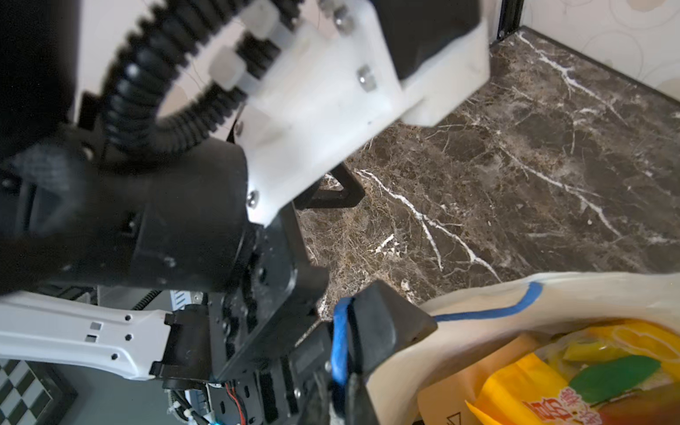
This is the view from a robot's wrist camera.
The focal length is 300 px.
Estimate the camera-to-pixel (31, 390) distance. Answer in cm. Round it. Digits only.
49

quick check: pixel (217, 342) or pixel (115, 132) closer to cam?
pixel (115, 132)

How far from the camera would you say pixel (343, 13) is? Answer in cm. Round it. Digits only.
8

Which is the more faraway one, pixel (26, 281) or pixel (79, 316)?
pixel (79, 316)

